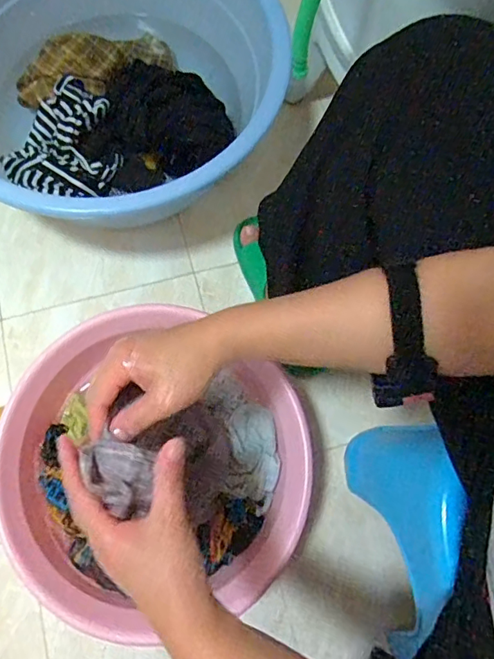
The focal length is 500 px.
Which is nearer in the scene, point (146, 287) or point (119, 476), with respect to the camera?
point (119, 476)

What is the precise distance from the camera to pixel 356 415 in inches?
29.05

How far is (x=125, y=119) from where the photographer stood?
72.4 centimetres

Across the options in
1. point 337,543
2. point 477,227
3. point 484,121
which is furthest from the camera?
point 337,543

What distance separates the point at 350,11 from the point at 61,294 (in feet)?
1.791

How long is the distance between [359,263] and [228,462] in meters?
0.312

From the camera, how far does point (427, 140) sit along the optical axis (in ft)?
1.736

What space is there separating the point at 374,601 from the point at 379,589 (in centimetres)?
1.5

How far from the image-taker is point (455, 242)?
638 millimetres

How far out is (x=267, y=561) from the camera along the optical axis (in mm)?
586

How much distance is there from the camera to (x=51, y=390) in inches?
26.66

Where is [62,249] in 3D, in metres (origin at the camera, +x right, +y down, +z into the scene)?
(-0.290, -0.127, 0.758)

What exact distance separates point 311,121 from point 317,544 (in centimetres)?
68.4

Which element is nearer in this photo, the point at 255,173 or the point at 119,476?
the point at 119,476

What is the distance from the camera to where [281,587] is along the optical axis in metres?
0.703

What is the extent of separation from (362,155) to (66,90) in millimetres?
446

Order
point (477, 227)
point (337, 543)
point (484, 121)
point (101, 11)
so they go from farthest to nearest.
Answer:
point (101, 11) → point (337, 543) → point (477, 227) → point (484, 121)

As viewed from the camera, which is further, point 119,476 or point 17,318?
point 17,318

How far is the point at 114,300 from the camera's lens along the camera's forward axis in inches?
29.67

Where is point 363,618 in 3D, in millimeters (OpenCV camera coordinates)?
(141, 354, 684)

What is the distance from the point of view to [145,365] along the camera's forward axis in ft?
1.248

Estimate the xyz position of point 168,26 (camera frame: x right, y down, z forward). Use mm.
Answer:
(-131, -513, 794)

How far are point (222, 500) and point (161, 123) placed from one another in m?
0.539
